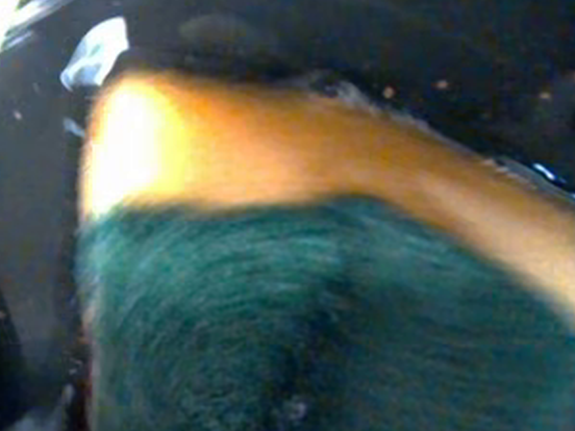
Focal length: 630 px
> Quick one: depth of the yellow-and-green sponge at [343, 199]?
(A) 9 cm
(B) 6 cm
B
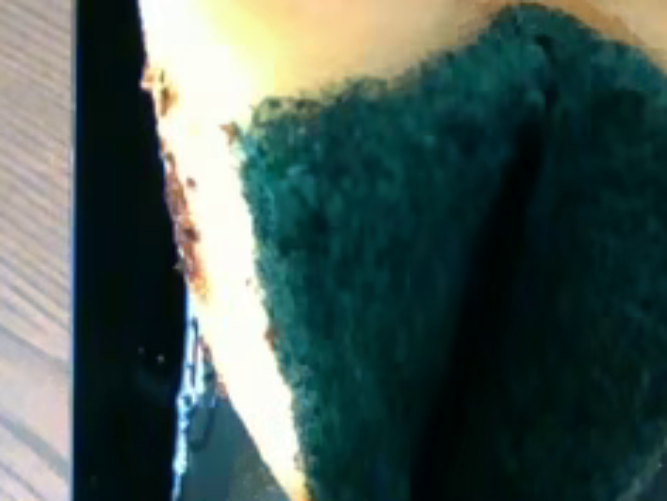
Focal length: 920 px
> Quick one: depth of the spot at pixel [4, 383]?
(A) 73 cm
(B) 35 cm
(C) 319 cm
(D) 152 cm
B
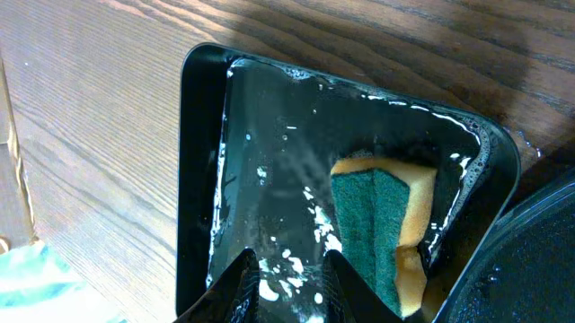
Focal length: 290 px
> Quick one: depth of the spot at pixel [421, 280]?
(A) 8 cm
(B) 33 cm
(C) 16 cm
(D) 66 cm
C
